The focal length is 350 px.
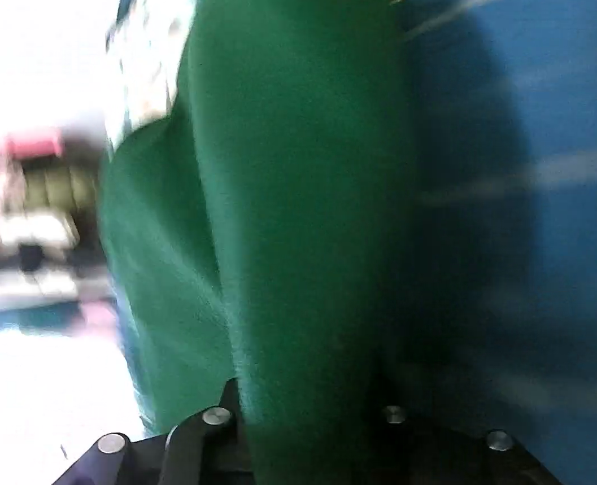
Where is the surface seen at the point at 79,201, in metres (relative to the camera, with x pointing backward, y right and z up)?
(-1.376, -1.011, 0.198)

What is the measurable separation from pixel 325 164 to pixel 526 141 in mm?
51

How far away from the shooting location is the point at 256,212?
7.9 centimetres

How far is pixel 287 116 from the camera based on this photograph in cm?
7.9

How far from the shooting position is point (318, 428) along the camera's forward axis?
0.238 feet

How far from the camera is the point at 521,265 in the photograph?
7.7cm

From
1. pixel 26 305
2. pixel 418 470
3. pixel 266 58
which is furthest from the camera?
pixel 26 305

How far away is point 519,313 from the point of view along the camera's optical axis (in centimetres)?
7.8

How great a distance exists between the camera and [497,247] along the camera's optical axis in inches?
3.22

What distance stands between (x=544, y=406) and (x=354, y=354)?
58mm

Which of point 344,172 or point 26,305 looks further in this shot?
point 26,305

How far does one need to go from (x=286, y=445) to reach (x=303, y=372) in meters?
0.02

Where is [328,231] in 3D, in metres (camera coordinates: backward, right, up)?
(-0.077, 0.007, 0.003)

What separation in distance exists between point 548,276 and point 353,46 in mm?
75

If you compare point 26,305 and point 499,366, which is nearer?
point 499,366

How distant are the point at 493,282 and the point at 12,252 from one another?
4.944 feet

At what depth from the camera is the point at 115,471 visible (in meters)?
0.06

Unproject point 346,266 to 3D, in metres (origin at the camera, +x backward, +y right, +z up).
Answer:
(-0.077, 0.011, -0.005)

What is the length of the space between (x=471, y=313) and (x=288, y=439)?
0.06 meters

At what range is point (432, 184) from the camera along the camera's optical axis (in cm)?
9.6

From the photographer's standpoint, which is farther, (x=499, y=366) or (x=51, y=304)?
(x=51, y=304)

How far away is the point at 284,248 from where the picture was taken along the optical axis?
0.08 metres

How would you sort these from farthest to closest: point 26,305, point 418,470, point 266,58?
point 26,305 > point 266,58 > point 418,470
